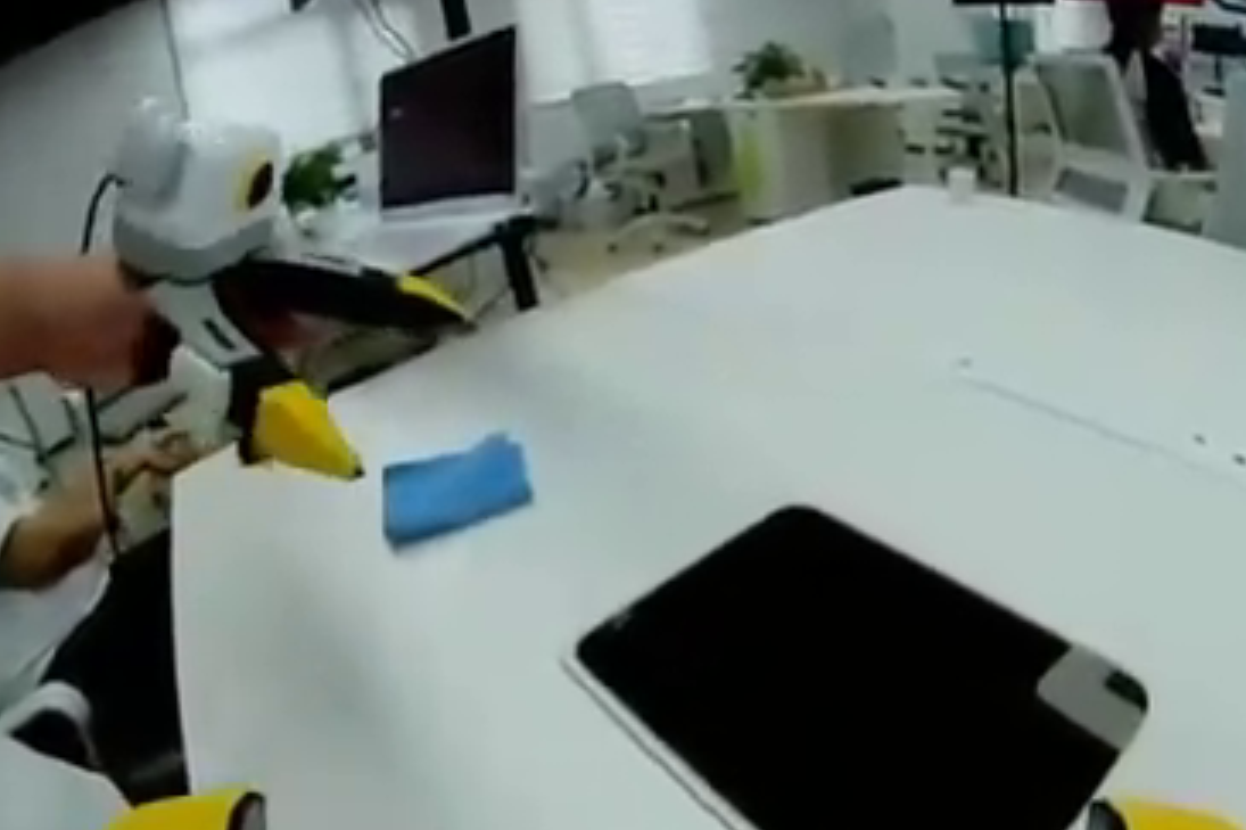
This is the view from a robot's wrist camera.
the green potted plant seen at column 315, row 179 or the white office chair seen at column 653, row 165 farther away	white office chair
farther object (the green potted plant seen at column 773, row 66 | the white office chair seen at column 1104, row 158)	green potted plant
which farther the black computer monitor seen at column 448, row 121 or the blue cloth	black computer monitor
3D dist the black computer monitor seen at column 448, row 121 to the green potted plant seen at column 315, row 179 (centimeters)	207
